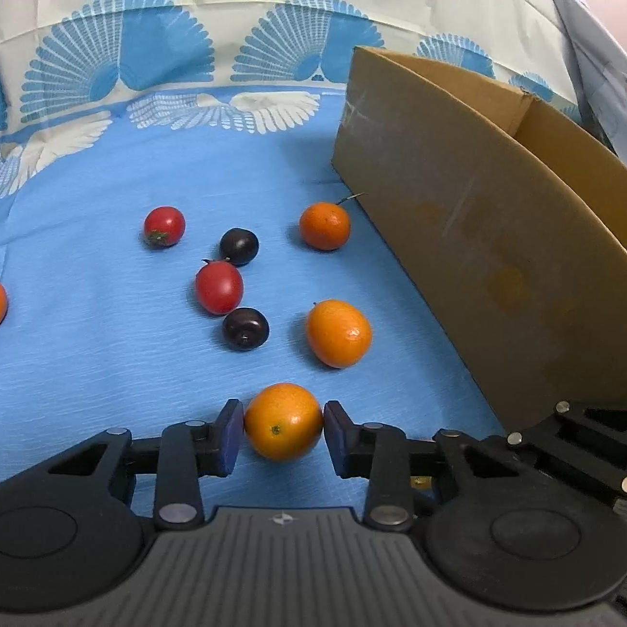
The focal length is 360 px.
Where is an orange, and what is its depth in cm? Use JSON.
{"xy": [283, 418], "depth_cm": 14.1}
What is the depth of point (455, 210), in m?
0.206
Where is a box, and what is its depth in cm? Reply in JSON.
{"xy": [540, 253], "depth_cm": 15.1}
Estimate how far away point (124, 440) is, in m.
0.086
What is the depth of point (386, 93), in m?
0.237
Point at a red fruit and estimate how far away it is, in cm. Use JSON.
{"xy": [219, 288], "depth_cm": 21.8}
